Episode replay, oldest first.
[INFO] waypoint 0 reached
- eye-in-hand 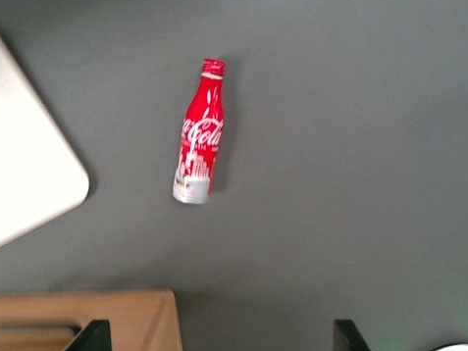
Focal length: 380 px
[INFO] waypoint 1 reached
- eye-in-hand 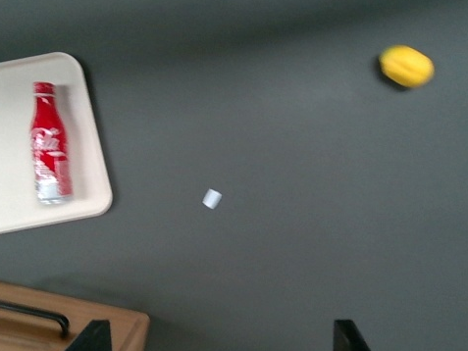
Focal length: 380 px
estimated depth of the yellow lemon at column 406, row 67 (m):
0.595
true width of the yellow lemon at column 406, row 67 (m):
0.057
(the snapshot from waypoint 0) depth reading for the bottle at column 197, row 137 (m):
0.471
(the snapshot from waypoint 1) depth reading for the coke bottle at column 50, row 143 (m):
0.592
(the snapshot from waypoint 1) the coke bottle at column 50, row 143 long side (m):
0.193
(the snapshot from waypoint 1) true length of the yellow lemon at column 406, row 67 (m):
0.090
